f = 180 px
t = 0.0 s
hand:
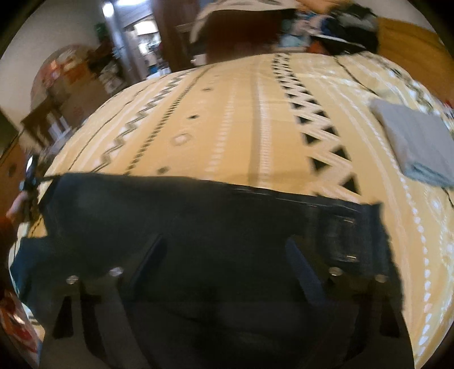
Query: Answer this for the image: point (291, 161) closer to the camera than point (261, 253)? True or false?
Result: False.
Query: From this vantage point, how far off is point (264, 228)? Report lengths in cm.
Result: 18.9 centimetres.
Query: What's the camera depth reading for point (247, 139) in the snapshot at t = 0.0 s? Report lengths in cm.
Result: It's about 29.9 centimetres away.
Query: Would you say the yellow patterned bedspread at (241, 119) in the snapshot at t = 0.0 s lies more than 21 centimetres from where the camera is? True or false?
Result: True.
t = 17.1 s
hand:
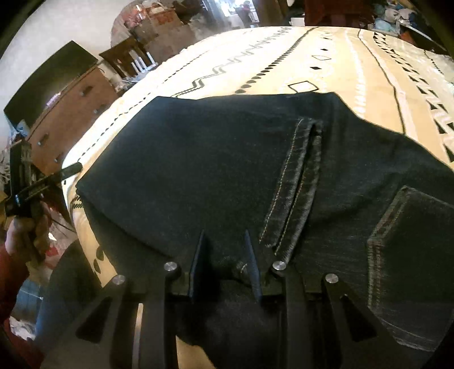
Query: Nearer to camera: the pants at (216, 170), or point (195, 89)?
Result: The nearer one is the pants at (216, 170).
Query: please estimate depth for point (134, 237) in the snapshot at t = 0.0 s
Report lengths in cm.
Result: 20.5 centimetres.
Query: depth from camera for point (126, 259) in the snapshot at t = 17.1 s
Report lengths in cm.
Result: 12.7 centimetres from the camera.
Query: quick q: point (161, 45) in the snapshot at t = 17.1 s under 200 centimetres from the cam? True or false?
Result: True.
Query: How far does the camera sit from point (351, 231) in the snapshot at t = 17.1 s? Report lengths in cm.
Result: About 10.4 centimetres.
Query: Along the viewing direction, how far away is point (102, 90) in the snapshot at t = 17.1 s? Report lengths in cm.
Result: Estimated at 99.2 centimetres.
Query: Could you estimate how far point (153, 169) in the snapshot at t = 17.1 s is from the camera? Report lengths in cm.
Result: 16.5 centimetres, roughly.
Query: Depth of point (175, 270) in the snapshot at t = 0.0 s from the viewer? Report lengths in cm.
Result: Approximately 17.3 centimetres.
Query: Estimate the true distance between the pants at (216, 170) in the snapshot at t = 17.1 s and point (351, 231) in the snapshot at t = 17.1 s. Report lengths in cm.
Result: Just about 12.3 centimetres.
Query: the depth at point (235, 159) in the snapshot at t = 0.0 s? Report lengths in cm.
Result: I'd say 27.3 centimetres.
